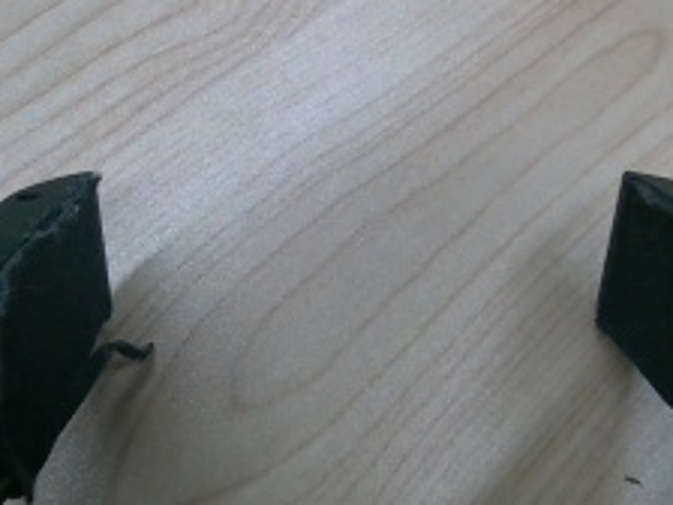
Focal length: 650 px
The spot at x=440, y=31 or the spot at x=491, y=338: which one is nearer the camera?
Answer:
The spot at x=491, y=338 is closest.
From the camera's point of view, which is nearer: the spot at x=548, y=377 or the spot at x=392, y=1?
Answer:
The closer one is the spot at x=548, y=377.
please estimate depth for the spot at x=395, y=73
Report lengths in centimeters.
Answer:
The depth is 12.0 cm.
